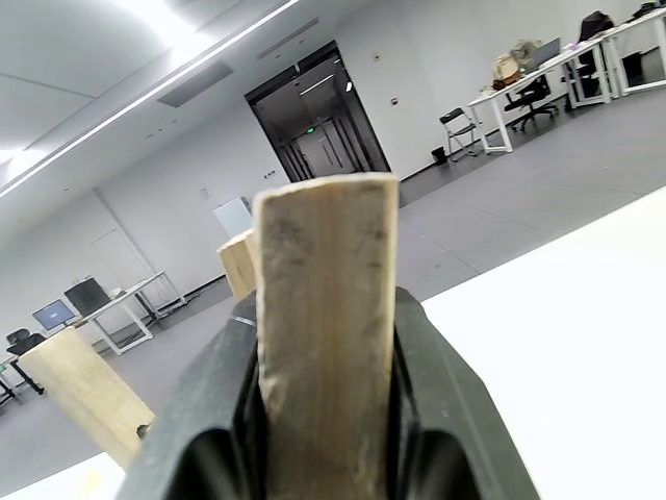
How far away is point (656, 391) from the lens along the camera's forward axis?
0.219m

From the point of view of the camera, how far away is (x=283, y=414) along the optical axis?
0.200 feet

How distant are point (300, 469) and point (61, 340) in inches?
11.91

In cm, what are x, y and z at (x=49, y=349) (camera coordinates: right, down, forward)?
(-23.1, 6.7, 25.8)

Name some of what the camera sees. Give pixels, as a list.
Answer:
- dark doorway [324,125]

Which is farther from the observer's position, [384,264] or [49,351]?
[49,351]

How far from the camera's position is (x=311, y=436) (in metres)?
0.061

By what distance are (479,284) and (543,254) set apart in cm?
9.4

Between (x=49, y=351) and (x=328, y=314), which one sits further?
(x=49, y=351)

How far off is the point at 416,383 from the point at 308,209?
1.44 inches

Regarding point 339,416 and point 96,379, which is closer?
point 339,416

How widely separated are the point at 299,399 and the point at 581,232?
52.7cm

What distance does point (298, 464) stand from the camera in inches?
2.43

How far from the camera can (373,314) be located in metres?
0.060

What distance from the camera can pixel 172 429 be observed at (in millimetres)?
53

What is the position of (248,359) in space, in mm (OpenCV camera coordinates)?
(-16, 18, 62)

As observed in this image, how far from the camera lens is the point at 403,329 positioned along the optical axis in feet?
0.220

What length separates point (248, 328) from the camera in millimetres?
68
